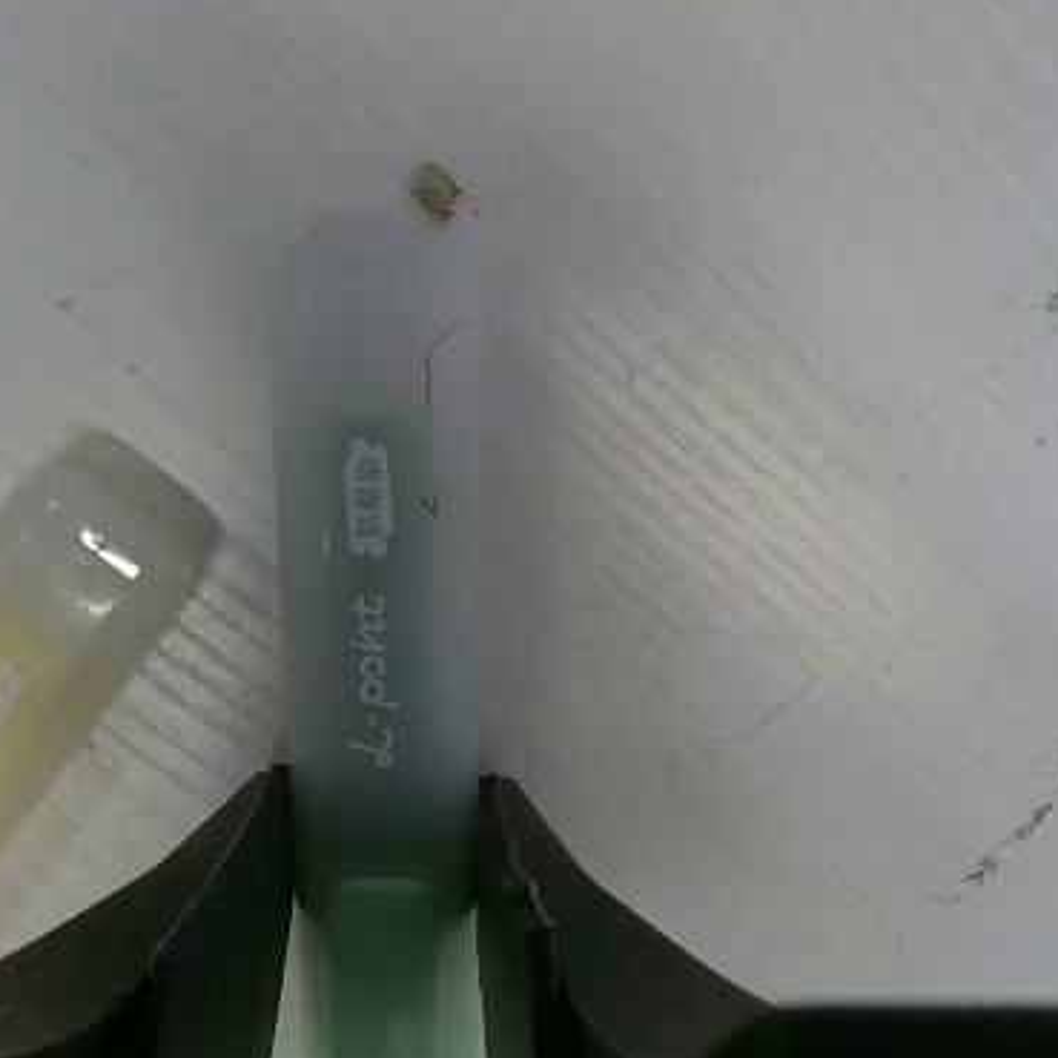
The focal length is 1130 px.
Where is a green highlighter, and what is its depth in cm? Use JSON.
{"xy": [385, 305], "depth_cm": 11.7}
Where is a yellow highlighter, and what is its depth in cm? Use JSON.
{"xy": [93, 557], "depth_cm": 14.0}
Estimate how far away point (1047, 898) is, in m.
0.15
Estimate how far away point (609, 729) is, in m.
0.15
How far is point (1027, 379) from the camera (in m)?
0.13
